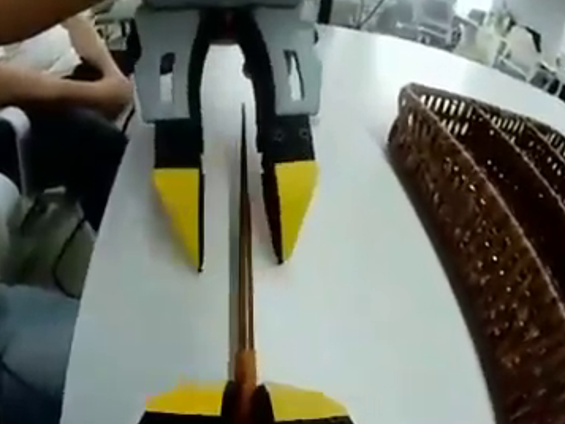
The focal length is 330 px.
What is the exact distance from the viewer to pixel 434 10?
104.61 inches

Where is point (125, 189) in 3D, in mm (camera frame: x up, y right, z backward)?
(15, -94, -187)

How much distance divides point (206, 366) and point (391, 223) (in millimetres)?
139

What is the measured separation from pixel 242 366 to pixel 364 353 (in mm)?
55

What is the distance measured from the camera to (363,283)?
16.4 centimetres

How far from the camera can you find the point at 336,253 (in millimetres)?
176

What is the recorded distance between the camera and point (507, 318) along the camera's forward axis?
5.29 inches

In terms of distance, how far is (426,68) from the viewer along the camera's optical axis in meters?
0.517

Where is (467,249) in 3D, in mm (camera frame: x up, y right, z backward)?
(-19, 109, -174)

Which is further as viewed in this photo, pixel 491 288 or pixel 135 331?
pixel 491 288

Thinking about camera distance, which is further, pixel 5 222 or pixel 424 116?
pixel 5 222

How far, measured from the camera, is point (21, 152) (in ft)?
1.728

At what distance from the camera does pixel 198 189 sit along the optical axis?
0.148 meters

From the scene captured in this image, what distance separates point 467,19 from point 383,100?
12.338ft

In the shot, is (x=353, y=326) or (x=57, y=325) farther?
(x=57, y=325)

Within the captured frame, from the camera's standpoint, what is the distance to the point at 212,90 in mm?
303

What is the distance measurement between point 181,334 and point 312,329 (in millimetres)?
57

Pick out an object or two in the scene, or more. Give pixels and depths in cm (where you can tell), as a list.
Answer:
- organiser (554, 314)
- utensil (242, 282): 14.7 cm
